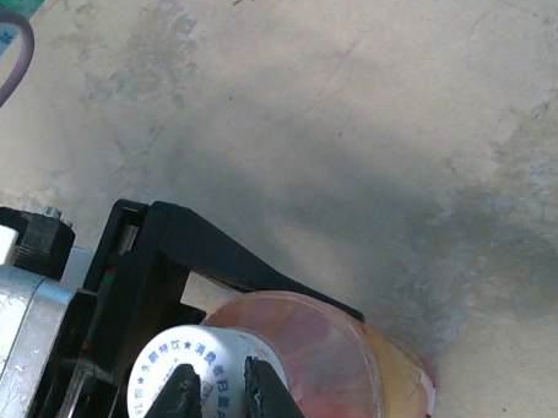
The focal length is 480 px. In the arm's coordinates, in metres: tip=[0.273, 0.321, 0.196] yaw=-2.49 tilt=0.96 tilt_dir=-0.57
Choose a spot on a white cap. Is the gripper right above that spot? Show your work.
White cap: at (217, 352)
Where the gripper would land: (223, 387)
Gap right in the picture ~ -0.001 m
Gap up in the picture ~ 0.007 m
Picture right, in the arm's axes = (cos(yaw), sin(yaw)) = (cos(-2.49), sin(-2.49)) = (-0.795, -0.606)
Picture up, in the arm's axes = (-sin(yaw), cos(yaw)) = (0.606, -0.795)
Move = gap right * picture right + gap up * picture up = -0.001 * (-0.795, -0.606) + 0.007 * (0.606, -0.795) = (0.005, -0.005) m
New position = tip + move = (0.273, 0.321) + (0.005, -0.005) = (0.278, 0.316) m
Distance to move = sqrt(0.005**2 + (-0.005)**2) = 0.007 m
Lined up (within 0.02 m)? 0.007 < 0.02, so yes
